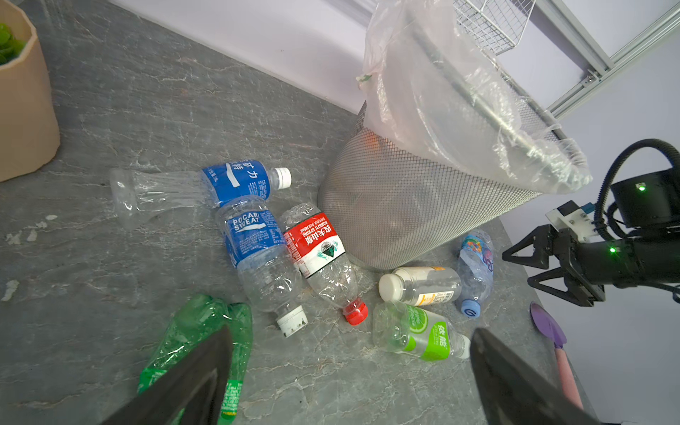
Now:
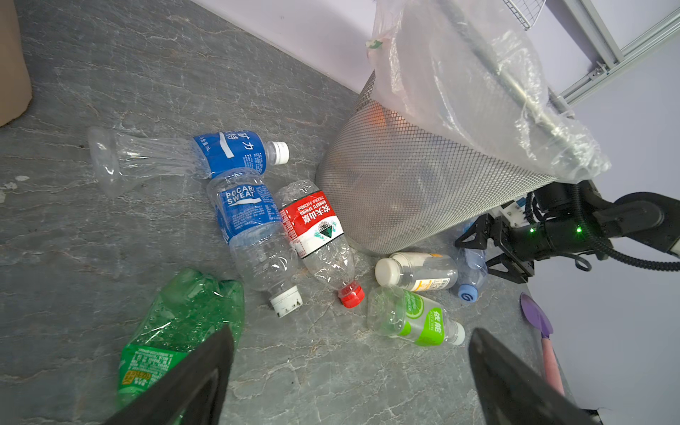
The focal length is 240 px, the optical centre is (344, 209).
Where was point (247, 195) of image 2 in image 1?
[253, 221]
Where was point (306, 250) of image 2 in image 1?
[310, 270]
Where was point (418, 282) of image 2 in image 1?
[421, 296]
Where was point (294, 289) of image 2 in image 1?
[300, 309]
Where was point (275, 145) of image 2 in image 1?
[278, 171]
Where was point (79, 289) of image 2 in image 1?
[101, 317]
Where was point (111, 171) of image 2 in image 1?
[129, 207]
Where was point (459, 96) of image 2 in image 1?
[441, 124]
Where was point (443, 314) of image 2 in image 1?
[448, 327]
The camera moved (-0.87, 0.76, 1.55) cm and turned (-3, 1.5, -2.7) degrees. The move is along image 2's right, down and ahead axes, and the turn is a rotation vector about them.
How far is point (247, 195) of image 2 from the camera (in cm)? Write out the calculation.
In image 1: (253, 221)
Lens distortion: small
Corrected for the turn = (253, 221) rotated by (3, -1.5, 2.7) degrees = (246, 204)
Disparity in y = 204 - 195 = 9 px, too small to triangulate
Depth by eye: about 26.2 cm
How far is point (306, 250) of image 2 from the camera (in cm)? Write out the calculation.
In image 1: (310, 270)
Lens distortion: small
Corrected for the turn = (310, 270) rotated by (3, -1.5, 2.7) degrees = (301, 255)
Disparity in x = 301 - 306 = -5 px, too small to triangulate
Depth by eye: about 29.8 cm
